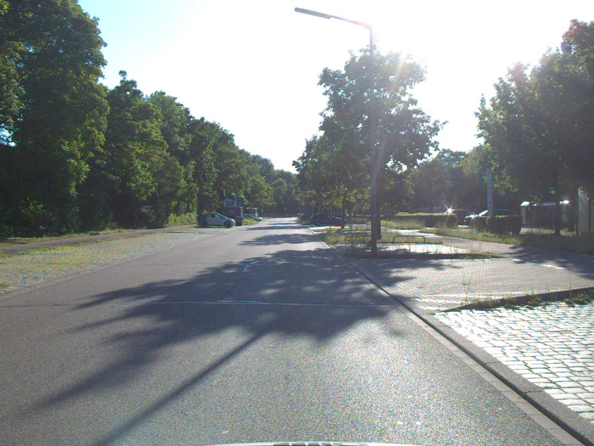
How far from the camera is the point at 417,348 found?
22.9 feet

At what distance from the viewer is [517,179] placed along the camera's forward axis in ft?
123

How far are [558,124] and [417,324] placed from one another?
79.4ft

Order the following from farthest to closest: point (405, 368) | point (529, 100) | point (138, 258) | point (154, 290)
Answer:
1. point (529, 100)
2. point (138, 258)
3. point (154, 290)
4. point (405, 368)

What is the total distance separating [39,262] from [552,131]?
24.6 m

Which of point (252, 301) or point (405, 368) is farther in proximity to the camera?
point (252, 301)

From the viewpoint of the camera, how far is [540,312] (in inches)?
359

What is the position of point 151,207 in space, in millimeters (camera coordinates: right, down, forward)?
(-13798, -1436, 56631)

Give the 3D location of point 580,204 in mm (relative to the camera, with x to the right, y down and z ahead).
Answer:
(16717, -1042, 35533)

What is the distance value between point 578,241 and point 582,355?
15.5 metres

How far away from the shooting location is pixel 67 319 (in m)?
8.81

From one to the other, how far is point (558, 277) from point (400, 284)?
11.3ft

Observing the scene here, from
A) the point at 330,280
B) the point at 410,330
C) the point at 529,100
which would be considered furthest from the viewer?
the point at 529,100

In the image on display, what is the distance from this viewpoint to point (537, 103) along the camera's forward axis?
113 ft

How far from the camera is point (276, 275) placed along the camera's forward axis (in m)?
14.6

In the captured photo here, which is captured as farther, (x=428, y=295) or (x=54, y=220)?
(x=54, y=220)

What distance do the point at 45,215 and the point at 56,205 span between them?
156 inches

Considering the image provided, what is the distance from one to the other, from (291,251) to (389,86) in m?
11.3

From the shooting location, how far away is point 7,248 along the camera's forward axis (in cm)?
2513

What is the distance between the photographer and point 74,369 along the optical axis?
5863 mm

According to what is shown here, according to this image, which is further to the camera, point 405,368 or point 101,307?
point 101,307

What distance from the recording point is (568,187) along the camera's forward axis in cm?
4118

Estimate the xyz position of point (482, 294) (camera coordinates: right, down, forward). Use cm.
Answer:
(337, 124, 1094)
